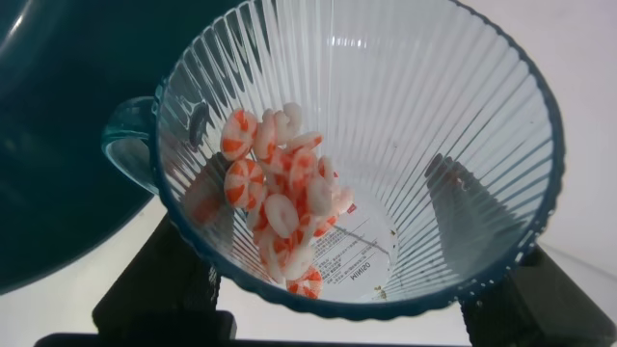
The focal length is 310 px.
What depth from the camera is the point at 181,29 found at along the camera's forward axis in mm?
149

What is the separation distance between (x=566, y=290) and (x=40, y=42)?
21.3 centimetres

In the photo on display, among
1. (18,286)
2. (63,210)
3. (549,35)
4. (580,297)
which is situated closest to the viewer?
(580,297)

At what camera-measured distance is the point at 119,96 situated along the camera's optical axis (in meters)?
0.146

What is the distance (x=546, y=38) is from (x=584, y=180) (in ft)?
0.539

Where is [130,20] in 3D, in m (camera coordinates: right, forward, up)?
(-0.084, 0.149, 0.075)

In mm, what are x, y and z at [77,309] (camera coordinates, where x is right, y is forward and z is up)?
(-198, 268, -115)

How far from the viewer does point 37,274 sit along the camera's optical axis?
0.365 ft

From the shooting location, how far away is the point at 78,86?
0.144m

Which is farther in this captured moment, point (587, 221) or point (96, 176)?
point (587, 221)

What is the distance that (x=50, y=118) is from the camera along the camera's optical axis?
14.1cm

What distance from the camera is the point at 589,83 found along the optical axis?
0.335 meters

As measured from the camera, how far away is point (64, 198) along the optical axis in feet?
0.438

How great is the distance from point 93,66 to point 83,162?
46 millimetres

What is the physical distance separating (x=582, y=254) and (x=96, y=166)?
18.34 inches

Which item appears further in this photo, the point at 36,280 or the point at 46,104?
the point at 46,104

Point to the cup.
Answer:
(387,145)

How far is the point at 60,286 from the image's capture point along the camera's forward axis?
0.236 meters
